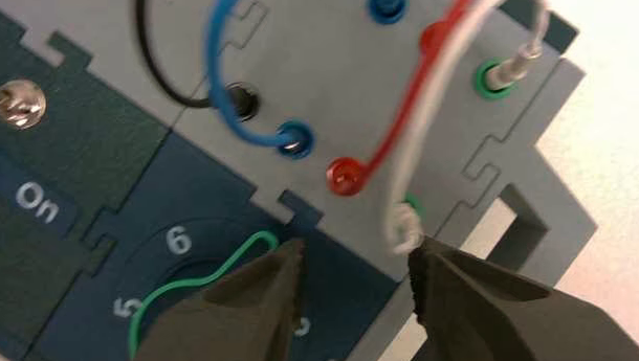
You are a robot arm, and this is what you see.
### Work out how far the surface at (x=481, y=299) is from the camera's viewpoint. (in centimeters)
8.8 cm.

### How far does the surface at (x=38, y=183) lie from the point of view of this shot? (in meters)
0.162 m.

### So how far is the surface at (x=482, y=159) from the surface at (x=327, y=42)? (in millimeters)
68 mm.

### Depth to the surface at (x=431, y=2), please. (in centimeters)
15.2 cm.

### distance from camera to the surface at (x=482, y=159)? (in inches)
6.2 in.

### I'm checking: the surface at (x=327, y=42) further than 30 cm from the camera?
No.

